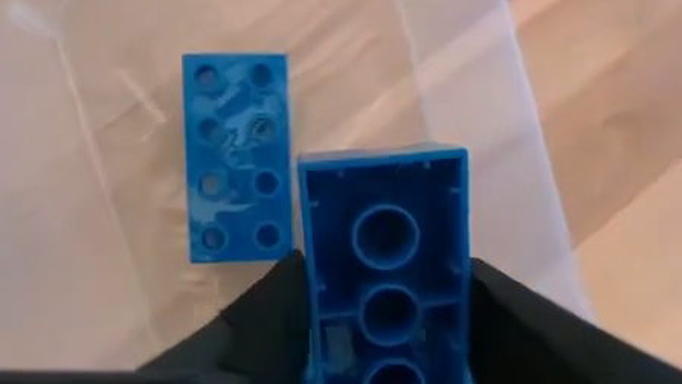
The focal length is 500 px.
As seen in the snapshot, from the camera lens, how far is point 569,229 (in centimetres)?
21.8

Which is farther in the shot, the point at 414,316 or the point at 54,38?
the point at 54,38

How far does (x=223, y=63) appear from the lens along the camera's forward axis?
17.7 centimetres

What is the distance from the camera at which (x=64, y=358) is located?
185 mm

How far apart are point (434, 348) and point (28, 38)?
184mm

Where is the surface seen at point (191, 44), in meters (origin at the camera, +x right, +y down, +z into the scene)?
(-0.059, -0.058, 0.194)

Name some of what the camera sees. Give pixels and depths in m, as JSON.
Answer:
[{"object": "blue block", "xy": [385, 302], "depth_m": 0.098}]

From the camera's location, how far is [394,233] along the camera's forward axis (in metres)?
0.097

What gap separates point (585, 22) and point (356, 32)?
0.347 ft

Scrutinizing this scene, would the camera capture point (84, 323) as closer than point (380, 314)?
No

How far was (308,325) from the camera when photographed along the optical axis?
0.289 feet

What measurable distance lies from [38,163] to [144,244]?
0.160ft

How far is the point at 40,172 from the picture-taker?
7.26 inches

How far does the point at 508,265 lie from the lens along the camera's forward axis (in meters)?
0.213

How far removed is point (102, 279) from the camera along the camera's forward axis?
18.8 cm

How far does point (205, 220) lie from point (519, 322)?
13.0 centimetres

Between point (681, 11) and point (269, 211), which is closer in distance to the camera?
point (269, 211)

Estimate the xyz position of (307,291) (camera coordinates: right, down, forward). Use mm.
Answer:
(-6, 18, 90)
